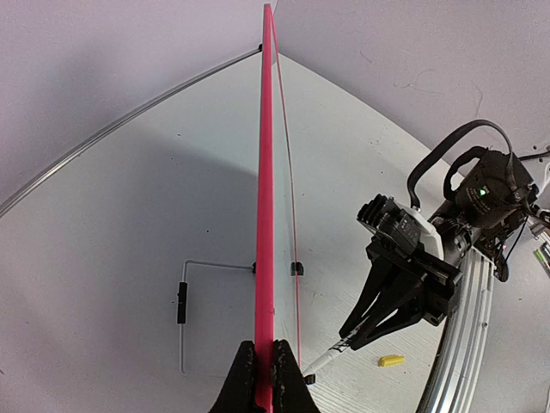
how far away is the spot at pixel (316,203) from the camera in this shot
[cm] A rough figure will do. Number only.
51
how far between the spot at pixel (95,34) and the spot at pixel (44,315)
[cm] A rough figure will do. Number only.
43
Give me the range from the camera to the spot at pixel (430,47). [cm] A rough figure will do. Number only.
59
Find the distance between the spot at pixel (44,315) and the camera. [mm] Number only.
293
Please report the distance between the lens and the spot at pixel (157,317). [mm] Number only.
342
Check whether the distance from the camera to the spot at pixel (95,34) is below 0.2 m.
No.
